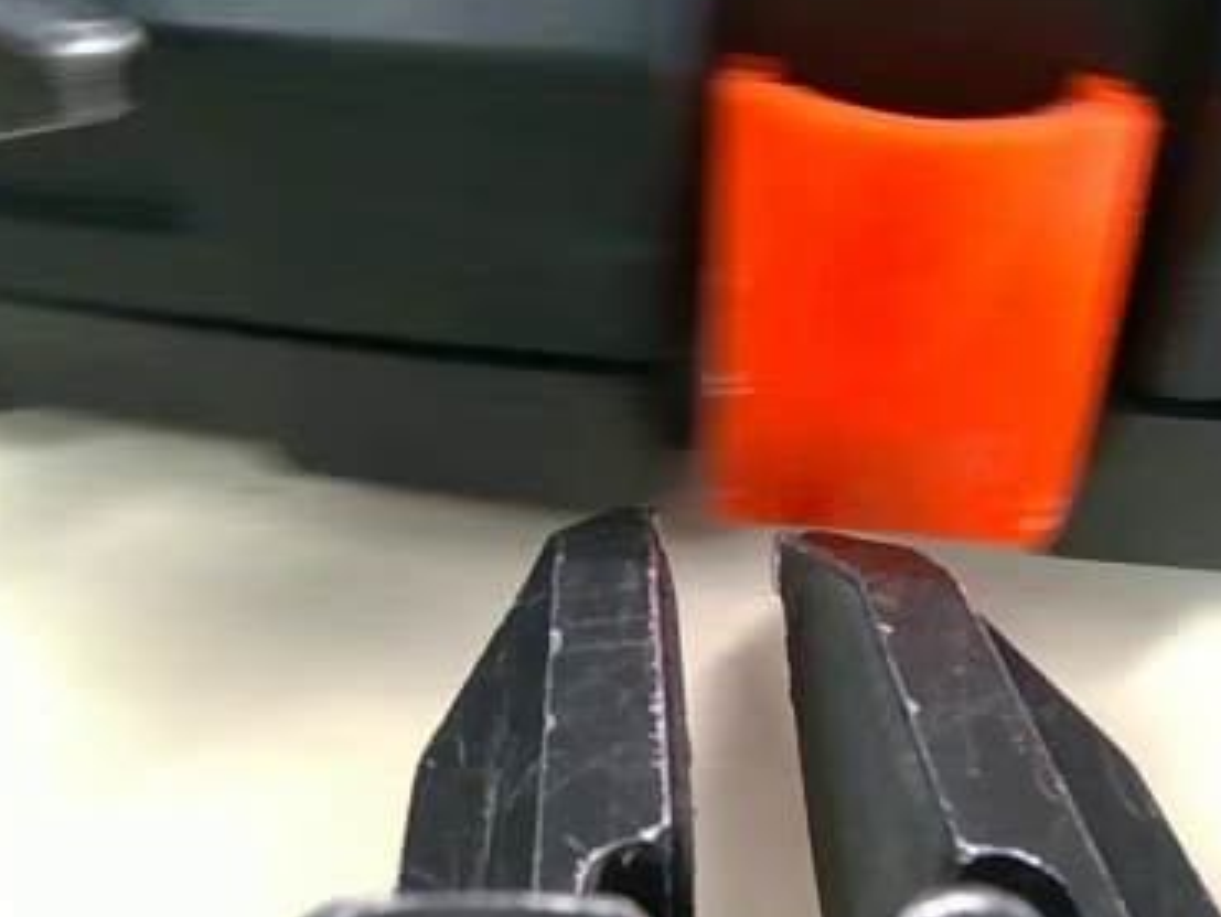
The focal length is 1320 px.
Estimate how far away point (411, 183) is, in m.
0.090
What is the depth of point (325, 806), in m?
0.115
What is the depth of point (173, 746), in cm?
11.9
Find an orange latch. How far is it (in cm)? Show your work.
Position in the image: (914, 302)
Opposite edges: (701, 294), (1124, 314)
Apparent size = √((1124 - 701)² + (314 - 294)²) = 423 px
Physical size ≈ 3.0 cm
Distance from the camera = focal length · physical size / apparent size = 1320 · 3.0 / 423 = 9.4 cm
